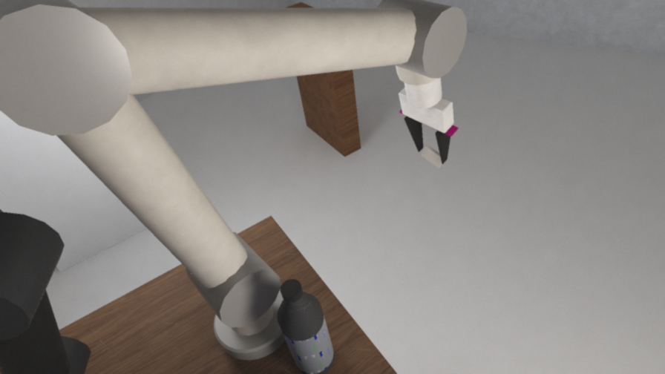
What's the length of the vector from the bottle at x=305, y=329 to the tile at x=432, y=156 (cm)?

50.9 cm

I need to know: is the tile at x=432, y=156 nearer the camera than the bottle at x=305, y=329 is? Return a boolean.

false

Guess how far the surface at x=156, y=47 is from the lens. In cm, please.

39.7 cm

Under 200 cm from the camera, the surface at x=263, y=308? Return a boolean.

true

